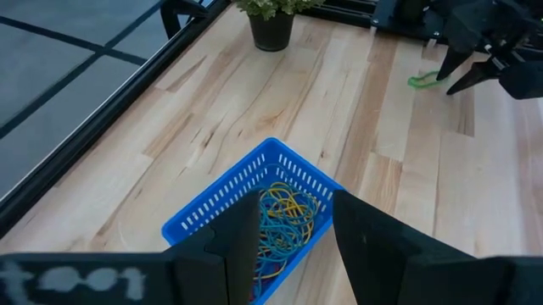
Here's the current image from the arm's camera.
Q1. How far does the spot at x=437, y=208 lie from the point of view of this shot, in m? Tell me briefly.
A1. The spot at x=437, y=208 sits 0.32m from the camera.

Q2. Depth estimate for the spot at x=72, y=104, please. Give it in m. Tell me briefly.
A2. The camera depth at the spot at x=72, y=104 is 1.58m.

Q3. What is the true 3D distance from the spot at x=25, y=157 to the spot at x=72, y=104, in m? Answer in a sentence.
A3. The vector from the spot at x=25, y=157 to the spot at x=72, y=104 has a length of 0.38m.

